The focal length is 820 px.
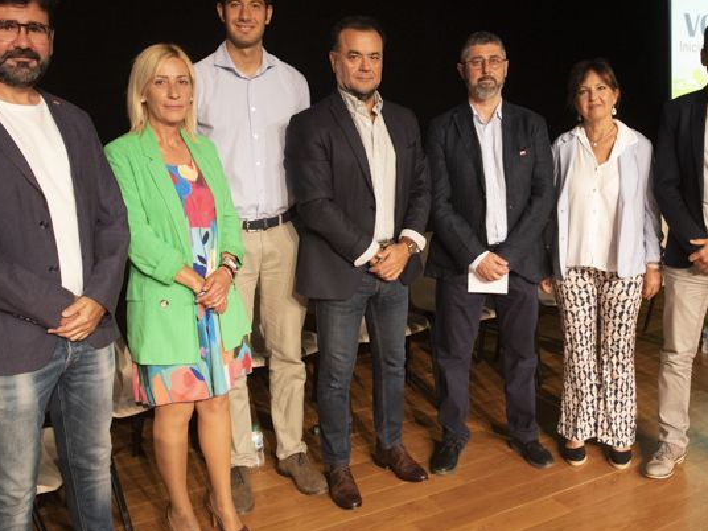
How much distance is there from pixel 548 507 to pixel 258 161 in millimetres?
1669

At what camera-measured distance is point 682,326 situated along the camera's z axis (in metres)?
2.97

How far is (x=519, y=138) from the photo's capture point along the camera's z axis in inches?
119

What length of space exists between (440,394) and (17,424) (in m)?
1.65

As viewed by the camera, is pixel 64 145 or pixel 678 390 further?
pixel 678 390

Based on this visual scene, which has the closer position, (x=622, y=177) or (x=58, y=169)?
(x=58, y=169)

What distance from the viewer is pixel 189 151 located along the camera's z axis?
2648mm

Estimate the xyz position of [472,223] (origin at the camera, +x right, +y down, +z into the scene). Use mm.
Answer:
(457, -160, 3113)

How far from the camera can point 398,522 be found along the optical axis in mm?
2933

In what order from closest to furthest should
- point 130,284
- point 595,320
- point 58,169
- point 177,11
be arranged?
1. point 58,169
2. point 130,284
3. point 595,320
4. point 177,11

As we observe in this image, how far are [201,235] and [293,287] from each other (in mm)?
609

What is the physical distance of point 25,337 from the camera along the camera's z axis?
210 centimetres

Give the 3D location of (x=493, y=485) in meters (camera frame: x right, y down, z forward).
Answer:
(0.55, 0.87, 3.15)

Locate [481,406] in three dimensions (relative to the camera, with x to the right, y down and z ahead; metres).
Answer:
(0.64, 0.70, 4.01)

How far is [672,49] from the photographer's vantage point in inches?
219

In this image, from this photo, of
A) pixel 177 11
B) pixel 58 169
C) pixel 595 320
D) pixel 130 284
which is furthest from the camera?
pixel 177 11

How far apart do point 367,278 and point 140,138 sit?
922mm

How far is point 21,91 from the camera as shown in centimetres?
215

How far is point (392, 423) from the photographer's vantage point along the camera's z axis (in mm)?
3304

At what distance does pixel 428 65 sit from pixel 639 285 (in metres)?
3.07

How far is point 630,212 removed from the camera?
2953 millimetres

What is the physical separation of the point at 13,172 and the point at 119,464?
1.88 m

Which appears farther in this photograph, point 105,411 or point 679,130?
point 679,130
